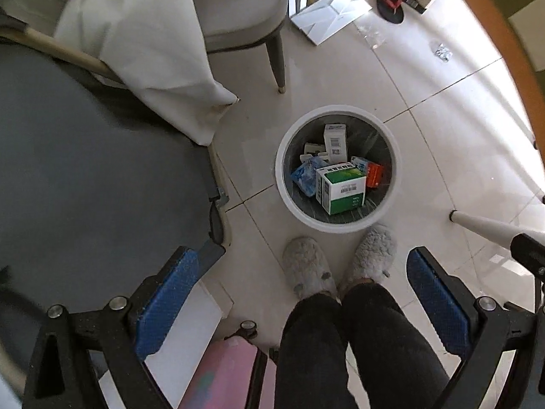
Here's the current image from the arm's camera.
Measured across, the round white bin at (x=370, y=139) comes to 9.7in.
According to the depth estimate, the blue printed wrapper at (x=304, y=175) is 23.3in from the camera.
